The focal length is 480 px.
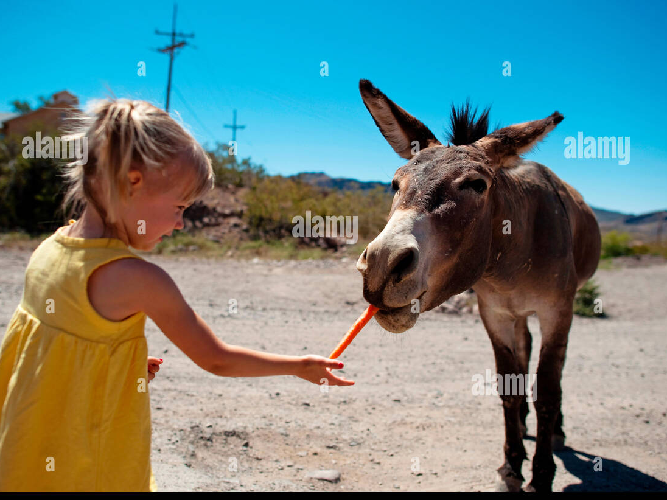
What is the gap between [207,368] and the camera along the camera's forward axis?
1.71 m

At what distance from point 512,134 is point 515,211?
22.3 inches

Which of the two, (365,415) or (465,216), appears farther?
(365,415)

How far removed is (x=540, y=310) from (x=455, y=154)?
1.61m

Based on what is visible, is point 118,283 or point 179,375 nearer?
point 118,283

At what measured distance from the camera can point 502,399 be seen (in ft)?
13.2

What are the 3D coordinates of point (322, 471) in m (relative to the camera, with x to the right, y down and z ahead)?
(-0.09, 1.79, 3.81)

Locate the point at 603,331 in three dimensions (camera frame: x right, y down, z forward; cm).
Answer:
(573, 174, 1018)

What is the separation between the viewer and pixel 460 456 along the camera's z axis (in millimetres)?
4402

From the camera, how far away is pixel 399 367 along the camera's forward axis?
6.70m

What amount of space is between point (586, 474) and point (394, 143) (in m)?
3.46

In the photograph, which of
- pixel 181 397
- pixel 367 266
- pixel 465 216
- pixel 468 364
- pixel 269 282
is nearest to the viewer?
pixel 367 266

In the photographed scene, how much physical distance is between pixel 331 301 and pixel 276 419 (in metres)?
5.81

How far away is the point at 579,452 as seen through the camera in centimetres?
481

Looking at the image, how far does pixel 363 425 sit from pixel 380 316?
277 centimetres

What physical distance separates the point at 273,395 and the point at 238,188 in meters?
22.6

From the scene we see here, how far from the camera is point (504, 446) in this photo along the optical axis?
396 cm

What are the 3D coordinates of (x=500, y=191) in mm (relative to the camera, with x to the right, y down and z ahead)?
(1147, -398, 3297)

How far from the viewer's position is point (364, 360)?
6902 mm

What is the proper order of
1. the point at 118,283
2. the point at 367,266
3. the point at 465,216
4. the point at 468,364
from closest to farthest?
the point at 118,283 → the point at 367,266 → the point at 465,216 → the point at 468,364

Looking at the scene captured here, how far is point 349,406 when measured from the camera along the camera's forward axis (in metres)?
5.25
